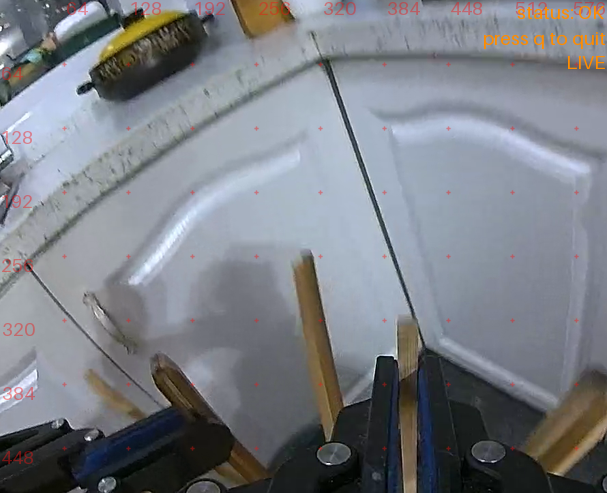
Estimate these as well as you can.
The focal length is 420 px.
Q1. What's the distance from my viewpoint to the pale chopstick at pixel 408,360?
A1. 11.6 cm

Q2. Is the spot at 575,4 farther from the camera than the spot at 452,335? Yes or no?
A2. no

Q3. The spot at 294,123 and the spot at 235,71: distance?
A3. 12.4 cm

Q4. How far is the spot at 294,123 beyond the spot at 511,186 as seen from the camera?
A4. 13.3 cm

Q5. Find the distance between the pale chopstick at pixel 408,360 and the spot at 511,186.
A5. 38.2 cm

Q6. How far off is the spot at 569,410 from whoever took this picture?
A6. 8.5 cm

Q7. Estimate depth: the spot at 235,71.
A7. 46.3 cm

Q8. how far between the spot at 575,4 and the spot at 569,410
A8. 33.2 cm

